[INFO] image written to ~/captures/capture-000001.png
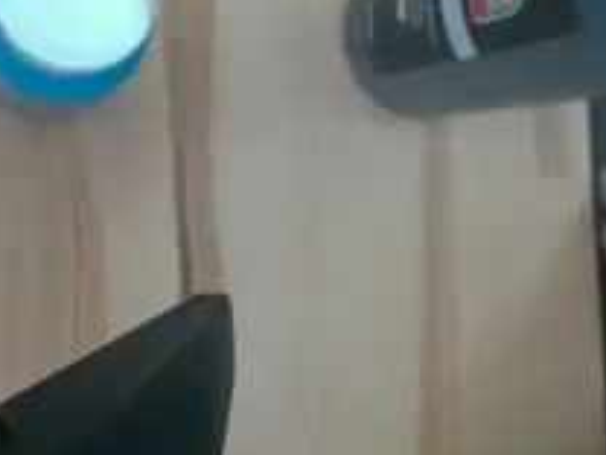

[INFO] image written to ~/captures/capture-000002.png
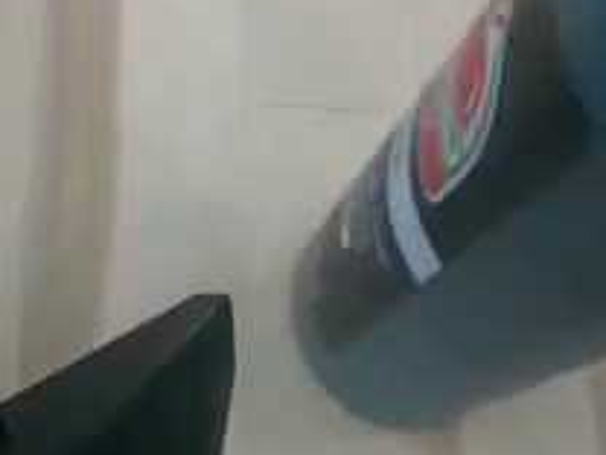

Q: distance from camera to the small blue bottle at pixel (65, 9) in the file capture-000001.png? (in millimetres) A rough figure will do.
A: The small blue bottle at pixel (65, 9) in the file capture-000001.png sits about 162mm away.
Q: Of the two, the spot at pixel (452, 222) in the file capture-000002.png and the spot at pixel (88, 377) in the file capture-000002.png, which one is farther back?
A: The more distant is the spot at pixel (452, 222) in the file capture-000002.png.
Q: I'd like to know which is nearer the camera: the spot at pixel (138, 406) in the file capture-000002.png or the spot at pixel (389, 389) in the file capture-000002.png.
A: That's the spot at pixel (138, 406) in the file capture-000002.png.
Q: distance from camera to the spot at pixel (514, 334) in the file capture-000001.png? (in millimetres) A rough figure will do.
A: About 308mm from the camera.
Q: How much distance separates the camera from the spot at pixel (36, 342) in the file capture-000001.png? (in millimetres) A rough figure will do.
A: It's roughly 261mm from the lens.
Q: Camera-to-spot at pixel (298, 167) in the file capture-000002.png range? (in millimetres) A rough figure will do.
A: About 211mm from the camera.
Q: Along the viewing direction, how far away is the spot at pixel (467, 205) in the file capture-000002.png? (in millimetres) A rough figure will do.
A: Close to 113mm.
